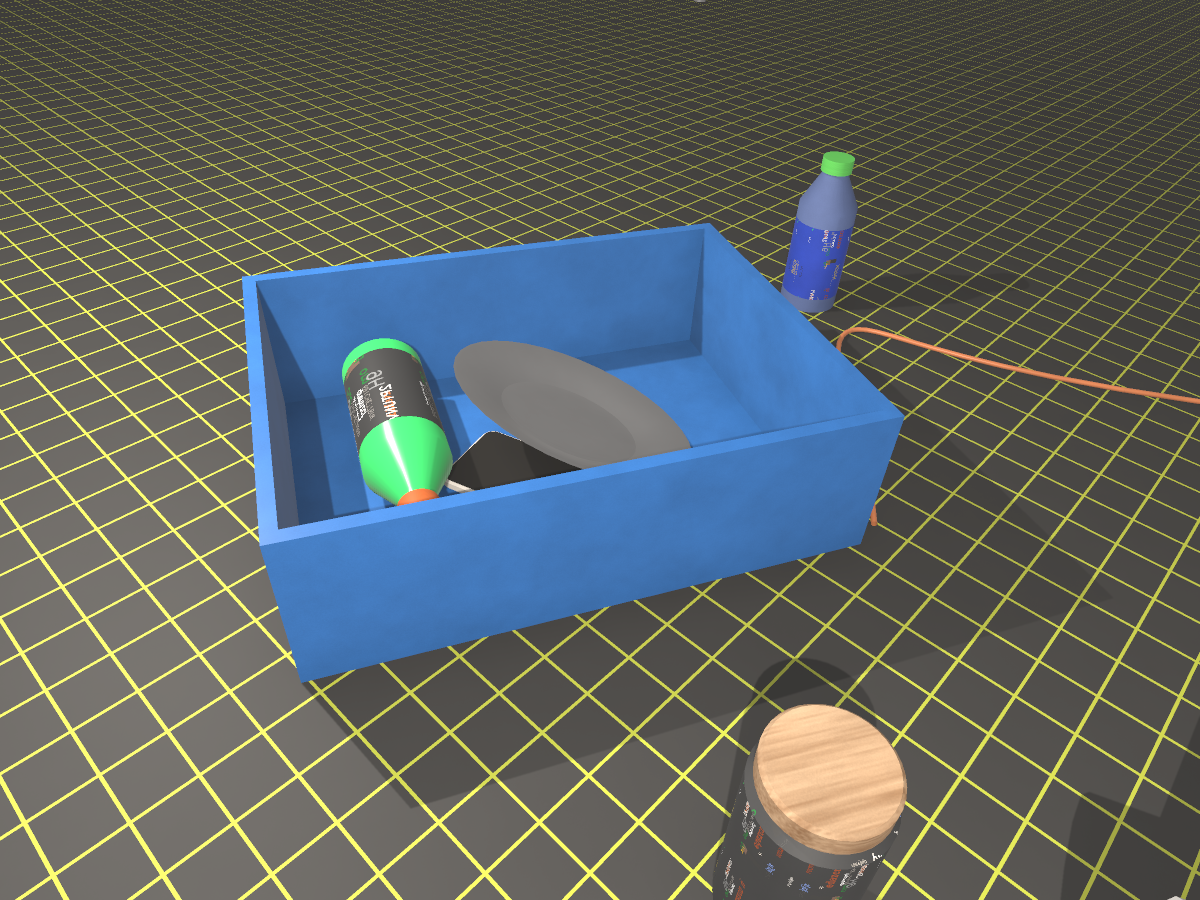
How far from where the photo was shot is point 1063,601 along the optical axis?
1.953 feet

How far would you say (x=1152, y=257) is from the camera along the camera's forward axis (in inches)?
40.60

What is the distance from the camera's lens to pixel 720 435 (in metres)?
0.718

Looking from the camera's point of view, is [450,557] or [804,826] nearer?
[804,826]

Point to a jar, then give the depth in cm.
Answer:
[812,809], 33.2 cm

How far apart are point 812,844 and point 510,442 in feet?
1.374

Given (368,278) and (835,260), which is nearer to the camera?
(368,278)

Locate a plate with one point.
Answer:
[564,405]

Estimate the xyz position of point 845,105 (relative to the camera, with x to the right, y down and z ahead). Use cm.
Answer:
(41.6, -58.4, 143.4)

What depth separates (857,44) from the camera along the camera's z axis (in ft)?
5.736

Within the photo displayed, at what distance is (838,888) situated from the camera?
345 mm

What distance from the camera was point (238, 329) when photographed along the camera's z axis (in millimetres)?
816

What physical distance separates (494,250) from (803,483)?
327mm

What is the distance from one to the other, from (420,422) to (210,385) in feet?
0.831

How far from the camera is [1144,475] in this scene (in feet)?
2.320

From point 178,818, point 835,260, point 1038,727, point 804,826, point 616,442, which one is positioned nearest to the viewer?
point 804,826

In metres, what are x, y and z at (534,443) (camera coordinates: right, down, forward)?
(-0.046, -0.005, 0.592)

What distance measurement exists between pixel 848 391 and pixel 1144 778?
0.291 meters

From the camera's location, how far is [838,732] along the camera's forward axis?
0.358 m
